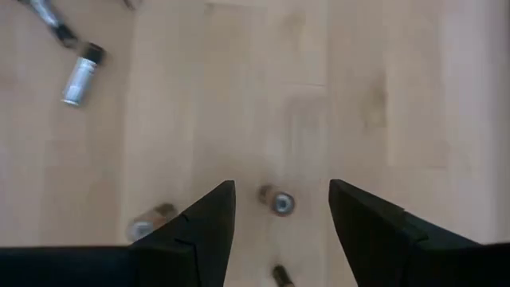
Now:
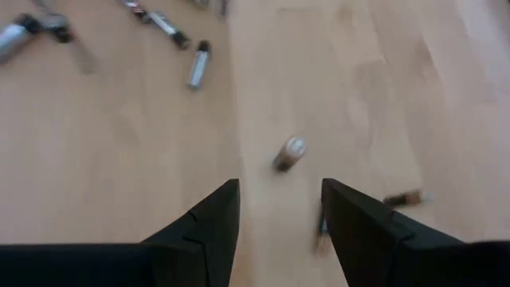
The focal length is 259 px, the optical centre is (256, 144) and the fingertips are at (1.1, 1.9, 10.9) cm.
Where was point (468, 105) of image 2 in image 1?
[410, 168]
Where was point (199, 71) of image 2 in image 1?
[78, 86]
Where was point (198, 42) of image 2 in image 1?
[86, 44]
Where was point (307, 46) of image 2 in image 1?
[234, 60]
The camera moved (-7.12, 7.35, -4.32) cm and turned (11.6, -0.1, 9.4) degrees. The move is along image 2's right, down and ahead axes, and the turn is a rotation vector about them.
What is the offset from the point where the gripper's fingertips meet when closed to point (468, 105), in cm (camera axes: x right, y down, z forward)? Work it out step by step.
Match in image 1: (410, 168)
Lens distortion: small
Corrected for the turn = (410, 168) rotated by (-11.6, 0.1, -9.4) degrees = (422, 196)
Shift in y = 196 - 105 = 91 px
Pixels from centre = 196 - 144 = 52 px
Depth = (focal length × move down - pixels from centre × move ahead) / shift = (259 × 7.35 - 52 × (-4.32)) / 91 = (1903.65 - (-224.64)) / 91 = 2128.29 / 91 = 23.4 cm
Right of the camera ≈ 19.4 cm
Down from the camera ≈ -3.6 cm
From the fingertips = (right, down, depth) - fingertips = (19.4, -3.6, 23.4) - (1.1, 1.9, 10.9) = (18.3, -5.5, 12.5) cm
Between the fingers? no
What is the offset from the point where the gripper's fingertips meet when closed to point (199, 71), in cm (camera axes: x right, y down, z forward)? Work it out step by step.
Match in image 1: (78, 86)
Lens distortion: small
Corrected for the turn = (78, 86) rotated by (-11.6, 0.1, -9.4) degrees = (78, 168)
Shift in x = 78 - 199 = -121 px
Pixels from centre = 78 - 256 = -178 px
Depth = (focal length × move right - pixels from centre × move ahead) / shift = (259 × (-7.12) - (-178) × (-4.32)) / (-121) = (-1844.08 - 768.96) / (-121) = -2613.04 / (-121) = 21.6 cm
Right of the camera = (x - centre x) × depth / focal length = (199 - 256) × 21.6 / 259 = -4.8 cm
Down from the camera = (y - centre y) × depth / focal length = (71 - 144) × 21.6 / 259 = -6.1 cm
From the fingertips = (right, down, depth) - fingertips = (-4.8, -6.1, 21.6) - (1.1, 1.9, 10.9) = (-5.9, -8.0, 10.7) cm
Between the fingers? no
